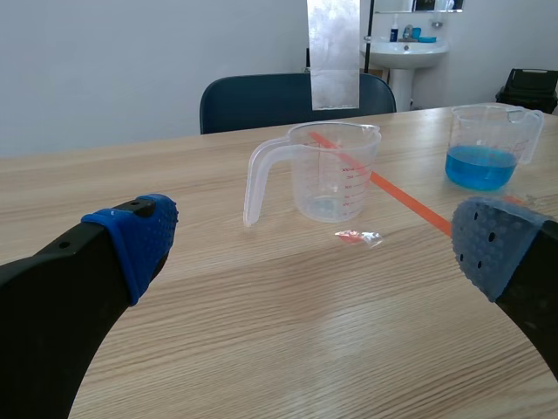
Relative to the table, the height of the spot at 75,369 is 0.128 metres.
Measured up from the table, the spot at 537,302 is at 0.134 metres.
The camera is 0.192 metres above the table.
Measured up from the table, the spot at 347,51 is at 0.163 metres.
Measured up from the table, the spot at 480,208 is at 0.146 metres.
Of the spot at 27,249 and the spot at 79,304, the spot at 27,249 is lower.
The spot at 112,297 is 0.133 metres above the table.
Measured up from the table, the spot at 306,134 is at 0.080 metres.
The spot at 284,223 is 0.000 metres above the table.
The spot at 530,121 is 0.077 metres above the table.
